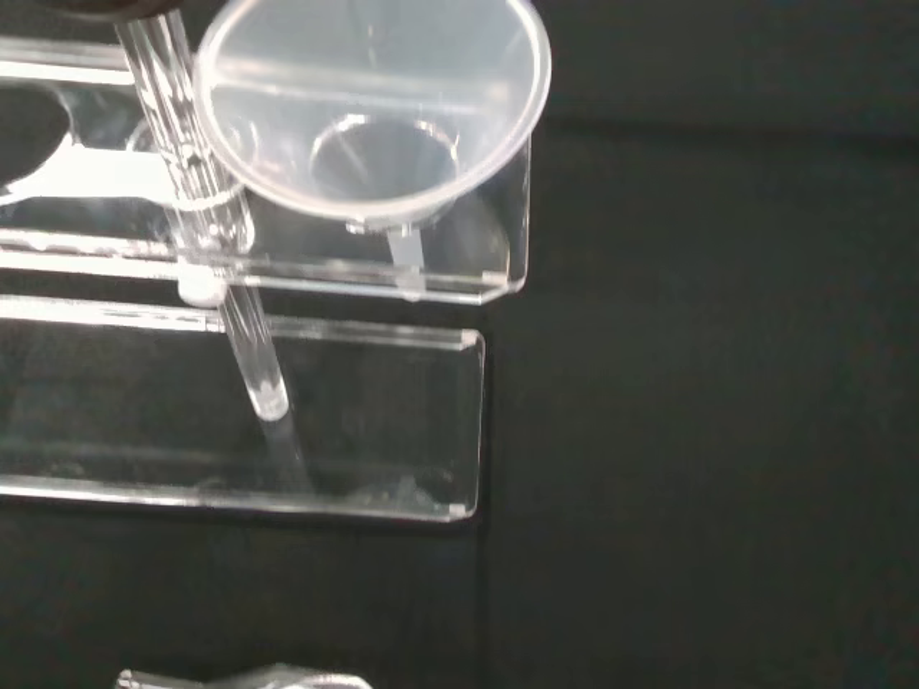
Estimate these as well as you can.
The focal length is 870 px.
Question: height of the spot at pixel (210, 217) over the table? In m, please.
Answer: 0.18 metres

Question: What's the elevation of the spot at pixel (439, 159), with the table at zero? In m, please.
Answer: 0.20 metres

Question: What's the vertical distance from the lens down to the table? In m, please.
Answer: 0.39 metres

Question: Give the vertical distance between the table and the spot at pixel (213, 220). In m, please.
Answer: 0.18 metres

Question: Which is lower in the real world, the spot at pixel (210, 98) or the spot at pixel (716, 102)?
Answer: the spot at pixel (716, 102)

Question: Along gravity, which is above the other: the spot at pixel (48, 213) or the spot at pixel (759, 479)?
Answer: the spot at pixel (48, 213)

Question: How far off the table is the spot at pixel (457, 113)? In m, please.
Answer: 0.20 metres

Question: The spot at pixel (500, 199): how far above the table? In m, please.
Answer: 0.19 metres

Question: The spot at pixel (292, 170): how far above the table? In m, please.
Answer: 0.21 metres

